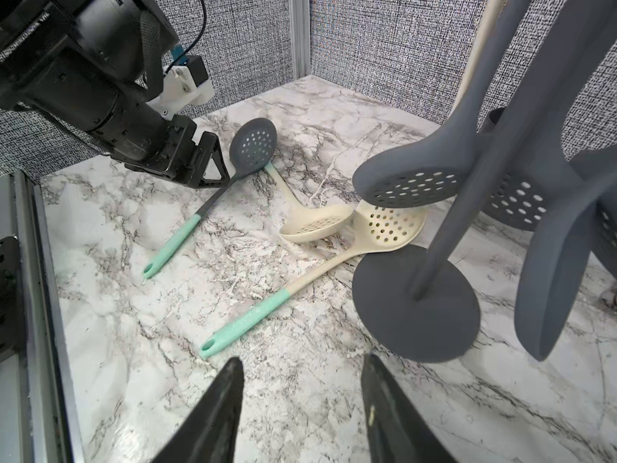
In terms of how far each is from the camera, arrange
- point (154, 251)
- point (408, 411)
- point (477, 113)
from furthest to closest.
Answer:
point (154, 251) → point (477, 113) → point (408, 411)

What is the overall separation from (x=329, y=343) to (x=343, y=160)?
1.091 ft

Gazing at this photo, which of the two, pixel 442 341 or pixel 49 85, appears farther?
pixel 442 341

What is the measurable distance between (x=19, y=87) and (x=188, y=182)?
0.476ft

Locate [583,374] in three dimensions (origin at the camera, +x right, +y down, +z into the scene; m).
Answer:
(0.265, 0.128, 0.258)

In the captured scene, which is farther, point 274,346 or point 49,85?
point 274,346

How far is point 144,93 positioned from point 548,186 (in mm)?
331

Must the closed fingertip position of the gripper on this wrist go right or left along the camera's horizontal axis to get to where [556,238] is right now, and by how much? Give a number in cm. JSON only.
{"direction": "right", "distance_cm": 13.0}

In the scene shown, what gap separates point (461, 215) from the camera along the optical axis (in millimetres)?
205

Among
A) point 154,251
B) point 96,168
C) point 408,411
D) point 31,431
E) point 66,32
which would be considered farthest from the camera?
point 96,168

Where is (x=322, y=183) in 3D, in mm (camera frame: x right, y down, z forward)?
(24, -82, 464)

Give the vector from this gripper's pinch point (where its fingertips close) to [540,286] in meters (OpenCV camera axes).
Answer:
(0.124, -0.021, 0.044)

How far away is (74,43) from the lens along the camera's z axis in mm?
188

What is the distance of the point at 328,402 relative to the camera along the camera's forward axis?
0.249m

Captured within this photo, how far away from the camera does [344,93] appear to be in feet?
2.319

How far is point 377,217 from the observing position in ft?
1.241

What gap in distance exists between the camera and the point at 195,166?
307mm

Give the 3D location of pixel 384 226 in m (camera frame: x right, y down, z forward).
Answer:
(0.105, -0.008, 0.364)

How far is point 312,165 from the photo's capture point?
0.500m

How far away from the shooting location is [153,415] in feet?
0.808

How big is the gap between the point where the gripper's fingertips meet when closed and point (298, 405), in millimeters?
184

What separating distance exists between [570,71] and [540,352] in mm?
142

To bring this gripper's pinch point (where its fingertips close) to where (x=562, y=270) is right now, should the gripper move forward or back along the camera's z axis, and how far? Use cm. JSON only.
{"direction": "forward", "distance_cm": 5.4}

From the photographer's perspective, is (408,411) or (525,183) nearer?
(408,411)

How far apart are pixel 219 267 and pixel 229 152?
0.814ft

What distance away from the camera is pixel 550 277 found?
138 millimetres

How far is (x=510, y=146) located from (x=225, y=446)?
0.658 ft
